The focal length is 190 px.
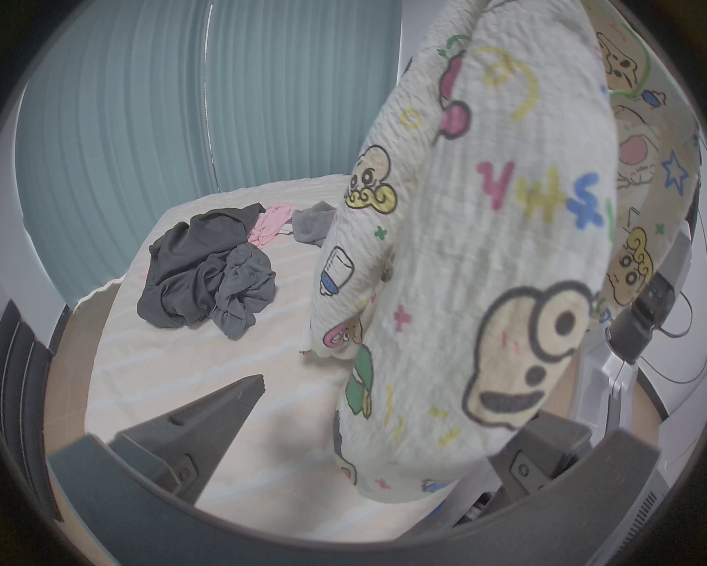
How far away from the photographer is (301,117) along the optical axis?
45.40 inches

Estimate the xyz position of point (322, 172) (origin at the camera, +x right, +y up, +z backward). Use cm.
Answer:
(-26.2, 98.8, -154.8)

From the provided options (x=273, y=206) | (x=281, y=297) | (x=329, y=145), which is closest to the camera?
(x=281, y=297)

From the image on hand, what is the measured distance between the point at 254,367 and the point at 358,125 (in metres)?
2.003

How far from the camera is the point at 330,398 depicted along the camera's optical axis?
214 millimetres

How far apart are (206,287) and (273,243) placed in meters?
0.259

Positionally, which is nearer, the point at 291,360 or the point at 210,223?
the point at 291,360

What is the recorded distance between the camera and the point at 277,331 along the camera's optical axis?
0.944 ft

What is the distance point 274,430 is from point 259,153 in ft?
5.246

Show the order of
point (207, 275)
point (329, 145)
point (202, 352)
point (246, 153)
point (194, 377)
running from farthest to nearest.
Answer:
1. point (329, 145)
2. point (246, 153)
3. point (207, 275)
4. point (202, 352)
5. point (194, 377)

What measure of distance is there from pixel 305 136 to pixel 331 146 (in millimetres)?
267

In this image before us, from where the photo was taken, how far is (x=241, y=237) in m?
0.390

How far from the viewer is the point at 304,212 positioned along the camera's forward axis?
0.523 metres

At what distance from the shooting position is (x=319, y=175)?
1.545 meters

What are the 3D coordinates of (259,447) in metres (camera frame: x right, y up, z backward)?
(-0.104, -0.185, -0.158)

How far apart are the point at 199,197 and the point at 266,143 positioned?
613 mm

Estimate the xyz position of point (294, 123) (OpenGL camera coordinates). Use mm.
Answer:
(-439, 1210, -1155)

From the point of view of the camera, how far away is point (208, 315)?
0.934 ft

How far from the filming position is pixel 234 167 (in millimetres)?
1097

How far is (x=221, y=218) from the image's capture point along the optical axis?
0.386 metres

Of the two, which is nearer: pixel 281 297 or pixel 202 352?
pixel 202 352

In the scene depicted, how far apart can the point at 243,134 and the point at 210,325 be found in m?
1.410

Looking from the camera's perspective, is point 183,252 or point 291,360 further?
point 183,252
